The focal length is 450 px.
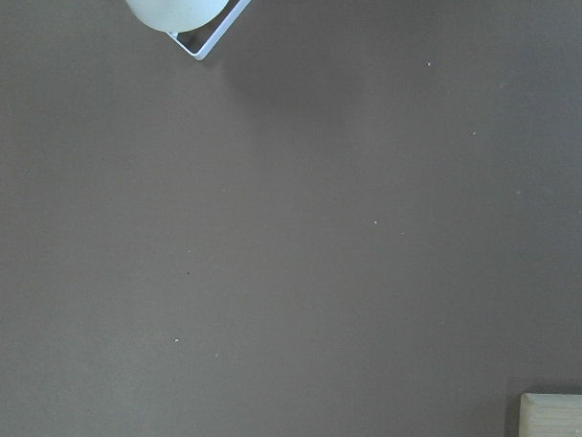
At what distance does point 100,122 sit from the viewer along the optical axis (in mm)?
393

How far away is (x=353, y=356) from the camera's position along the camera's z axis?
1.279 ft

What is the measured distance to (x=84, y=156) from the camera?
1.302 ft

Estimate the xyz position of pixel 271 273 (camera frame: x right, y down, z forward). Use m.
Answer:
(-0.017, 0.048, 0.391)

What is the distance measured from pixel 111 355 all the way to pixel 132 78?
250 mm

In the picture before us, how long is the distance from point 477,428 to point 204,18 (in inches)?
15.48

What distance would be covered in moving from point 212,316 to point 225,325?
14 millimetres

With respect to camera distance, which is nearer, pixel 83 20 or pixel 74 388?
pixel 83 20

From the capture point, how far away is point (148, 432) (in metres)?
0.41

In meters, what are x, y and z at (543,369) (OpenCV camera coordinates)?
(0.215, 0.129, 0.377)

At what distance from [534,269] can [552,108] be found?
0.436ft

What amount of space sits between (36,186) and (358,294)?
304mm

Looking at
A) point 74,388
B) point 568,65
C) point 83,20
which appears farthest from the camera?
point 74,388

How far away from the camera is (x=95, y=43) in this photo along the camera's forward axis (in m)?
0.39

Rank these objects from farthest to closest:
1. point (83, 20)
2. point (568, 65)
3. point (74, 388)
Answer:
1. point (74, 388)
2. point (83, 20)
3. point (568, 65)

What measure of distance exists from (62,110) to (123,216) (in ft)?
0.35

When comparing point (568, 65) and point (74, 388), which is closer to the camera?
point (568, 65)

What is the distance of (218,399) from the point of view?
15.87 inches

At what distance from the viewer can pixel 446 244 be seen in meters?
0.38

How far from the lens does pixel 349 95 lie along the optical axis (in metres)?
0.37

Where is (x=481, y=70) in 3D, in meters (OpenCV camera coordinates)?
(0.155, -0.121, 0.364)

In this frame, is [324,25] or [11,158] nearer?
[324,25]

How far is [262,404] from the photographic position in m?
0.40
